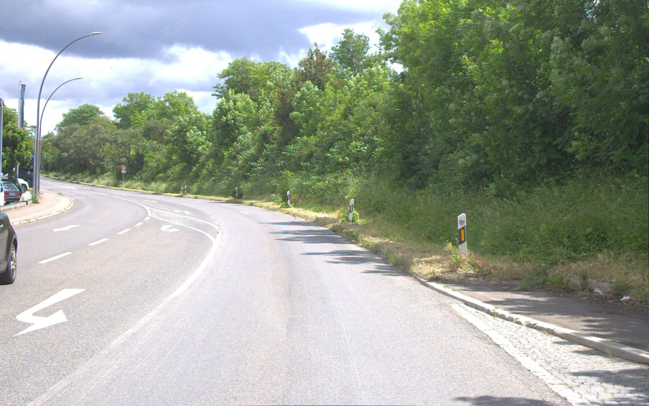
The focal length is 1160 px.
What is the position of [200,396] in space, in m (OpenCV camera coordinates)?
(-0.87, 1.41, 8.31)

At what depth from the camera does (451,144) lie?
1287 inches

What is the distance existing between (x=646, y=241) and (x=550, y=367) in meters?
7.82

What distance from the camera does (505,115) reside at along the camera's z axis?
1044 inches

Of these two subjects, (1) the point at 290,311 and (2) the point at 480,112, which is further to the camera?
(2) the point at 480,112

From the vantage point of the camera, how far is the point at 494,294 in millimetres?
15864

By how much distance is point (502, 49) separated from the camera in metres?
25.2

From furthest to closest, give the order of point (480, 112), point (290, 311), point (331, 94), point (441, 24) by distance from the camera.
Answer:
point (331, 94) → point (441, 24) → point (480, 112) → point (290, 311)

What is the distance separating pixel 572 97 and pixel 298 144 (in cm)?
5689

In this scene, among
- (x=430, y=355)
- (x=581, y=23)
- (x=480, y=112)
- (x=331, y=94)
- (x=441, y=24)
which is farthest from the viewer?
(x=331, y=94)

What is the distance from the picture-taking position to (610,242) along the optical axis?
18.6 metres

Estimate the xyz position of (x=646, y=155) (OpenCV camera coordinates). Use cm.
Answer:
(592, -79, 2113)

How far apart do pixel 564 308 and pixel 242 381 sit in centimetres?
639

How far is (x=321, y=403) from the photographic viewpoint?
26.7 feet

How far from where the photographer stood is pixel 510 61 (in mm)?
25921

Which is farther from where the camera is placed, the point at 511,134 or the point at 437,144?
the point at 437,144

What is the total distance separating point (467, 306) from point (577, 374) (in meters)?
5.19

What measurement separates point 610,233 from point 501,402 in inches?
435

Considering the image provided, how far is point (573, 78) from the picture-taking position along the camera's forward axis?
22.1 m

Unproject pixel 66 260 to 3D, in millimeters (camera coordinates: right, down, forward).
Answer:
(-4815, 1156, 21799)

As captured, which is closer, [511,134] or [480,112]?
[511,134]

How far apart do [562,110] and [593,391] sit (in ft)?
52.9

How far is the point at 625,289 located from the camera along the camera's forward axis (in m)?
15.6
